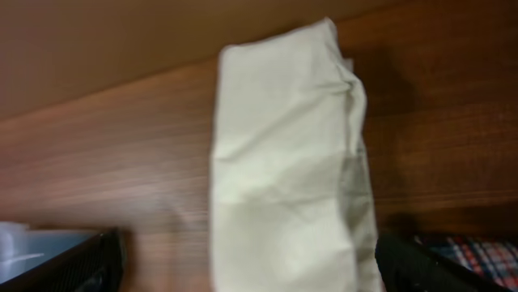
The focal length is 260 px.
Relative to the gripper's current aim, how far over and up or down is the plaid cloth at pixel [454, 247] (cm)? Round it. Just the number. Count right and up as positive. (18, -11)
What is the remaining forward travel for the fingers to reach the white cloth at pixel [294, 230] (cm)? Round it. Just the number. 13
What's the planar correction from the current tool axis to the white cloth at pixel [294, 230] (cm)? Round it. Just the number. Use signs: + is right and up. (4, -11)
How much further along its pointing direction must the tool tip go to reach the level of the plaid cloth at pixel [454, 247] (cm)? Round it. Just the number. 11
